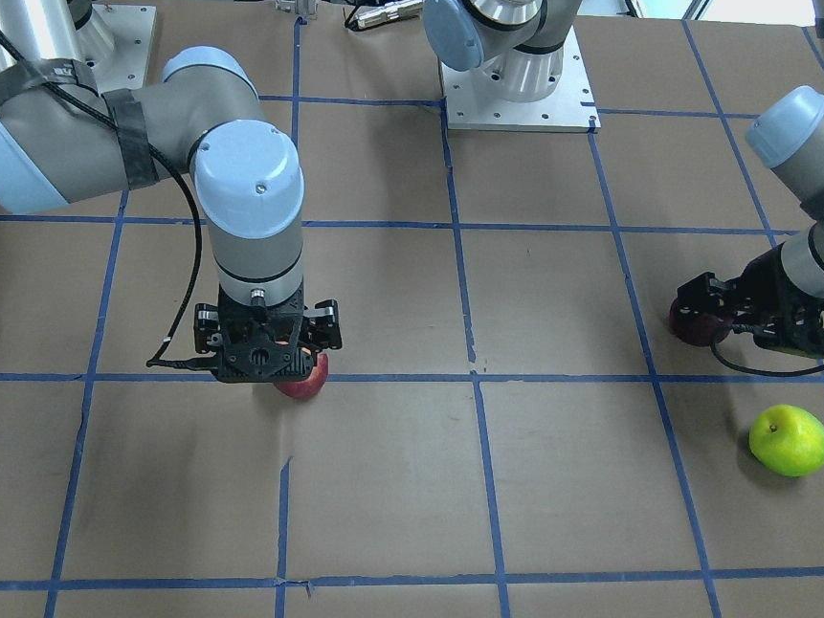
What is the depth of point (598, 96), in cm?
113.0
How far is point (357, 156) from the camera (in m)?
1.040
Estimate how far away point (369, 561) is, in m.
0.748
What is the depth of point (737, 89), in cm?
115.3
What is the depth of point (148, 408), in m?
0.826
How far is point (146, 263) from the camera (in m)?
0.930
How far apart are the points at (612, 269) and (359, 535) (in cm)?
51.5
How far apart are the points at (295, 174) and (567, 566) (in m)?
0.566
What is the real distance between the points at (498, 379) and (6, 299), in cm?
66.1
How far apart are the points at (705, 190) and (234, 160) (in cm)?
85.7
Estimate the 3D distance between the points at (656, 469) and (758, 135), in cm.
40.9
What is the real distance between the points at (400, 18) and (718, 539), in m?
0.933
